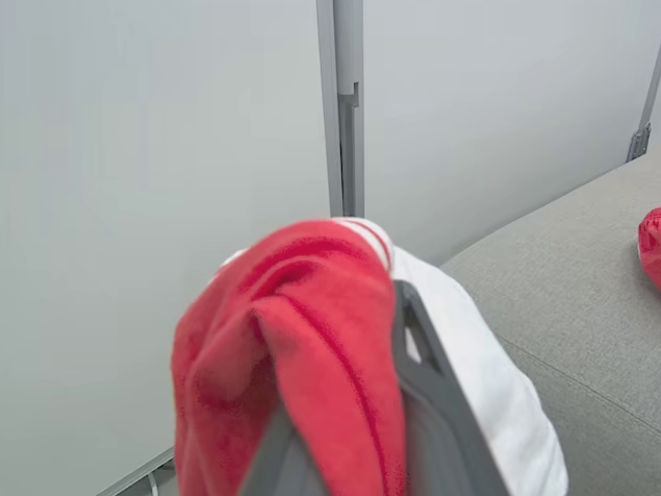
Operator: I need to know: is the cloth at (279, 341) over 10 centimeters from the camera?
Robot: nope
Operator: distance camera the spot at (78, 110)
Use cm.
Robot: 49.9 centimeters
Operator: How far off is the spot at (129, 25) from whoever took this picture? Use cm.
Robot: 50.1 centimeters
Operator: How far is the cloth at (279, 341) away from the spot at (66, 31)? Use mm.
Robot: 497 millimeters
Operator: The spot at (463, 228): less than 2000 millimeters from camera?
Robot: yep
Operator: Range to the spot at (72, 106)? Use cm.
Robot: 49.4 centimeters
